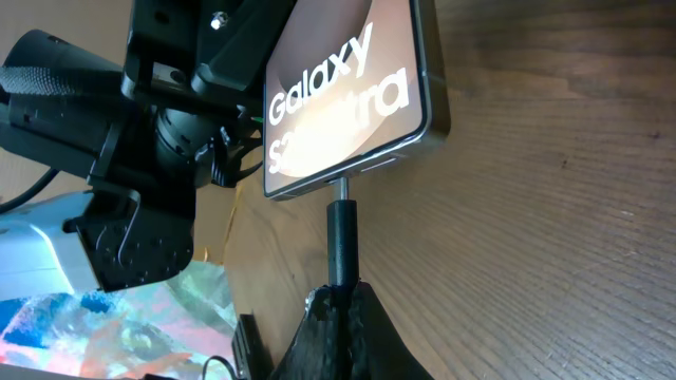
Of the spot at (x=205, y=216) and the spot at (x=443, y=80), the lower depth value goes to the spot at (x=443, y=80).
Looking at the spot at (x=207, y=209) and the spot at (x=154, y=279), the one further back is the spot at (x=207, y=209).
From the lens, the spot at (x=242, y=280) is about 70 cm away.
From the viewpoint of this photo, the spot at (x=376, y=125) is 8 cm away.
